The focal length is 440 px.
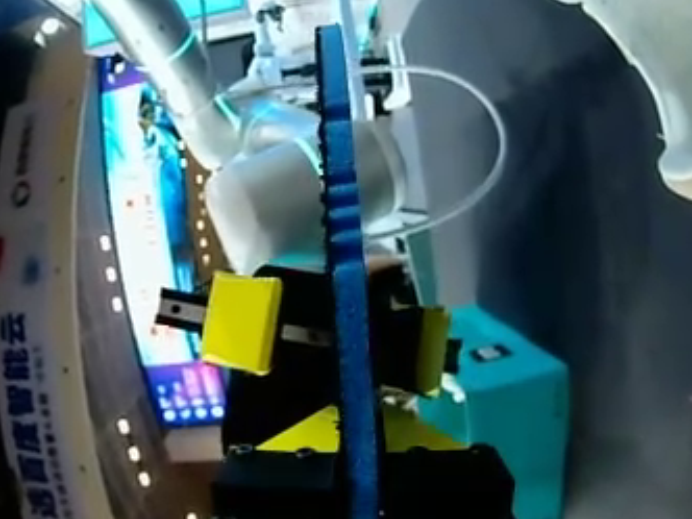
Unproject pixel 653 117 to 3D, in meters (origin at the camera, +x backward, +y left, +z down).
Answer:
(-0.275, -0.243, -0.110)

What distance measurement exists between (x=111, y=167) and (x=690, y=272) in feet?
22.988

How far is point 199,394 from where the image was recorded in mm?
6793

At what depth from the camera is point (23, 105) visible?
14.451 feet

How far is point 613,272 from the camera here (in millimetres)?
371

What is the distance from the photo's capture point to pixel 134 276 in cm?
628.8

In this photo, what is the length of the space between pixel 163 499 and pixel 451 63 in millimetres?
7628

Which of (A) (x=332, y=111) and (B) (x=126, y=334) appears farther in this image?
(B) (x=126, y=334)

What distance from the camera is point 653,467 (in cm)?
31.2

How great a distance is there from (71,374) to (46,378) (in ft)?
1.394

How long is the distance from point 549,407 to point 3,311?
6277 mm

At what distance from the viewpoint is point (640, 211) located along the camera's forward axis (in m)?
0.316

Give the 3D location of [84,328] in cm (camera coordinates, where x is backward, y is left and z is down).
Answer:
(-530.0, 362.0, 99.1)

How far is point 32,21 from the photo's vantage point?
11.811ft

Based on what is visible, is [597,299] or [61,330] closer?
[597,299]

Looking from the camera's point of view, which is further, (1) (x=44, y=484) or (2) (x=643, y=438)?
(1) (x=44, y=484)

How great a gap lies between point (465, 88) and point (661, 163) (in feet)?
1.922

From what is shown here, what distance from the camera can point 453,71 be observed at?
0.717 meters

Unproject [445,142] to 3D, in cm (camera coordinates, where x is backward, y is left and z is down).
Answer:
(-86.0, -20.1, -23.7)

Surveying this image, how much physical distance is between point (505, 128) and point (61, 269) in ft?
18.256

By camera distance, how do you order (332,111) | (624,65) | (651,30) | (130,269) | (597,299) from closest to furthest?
(332,111) → (651,30) → (624,65) → (597,299) → (130,269)

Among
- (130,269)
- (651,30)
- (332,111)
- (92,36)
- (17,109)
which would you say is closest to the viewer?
(332,111)

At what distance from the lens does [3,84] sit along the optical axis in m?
4.133
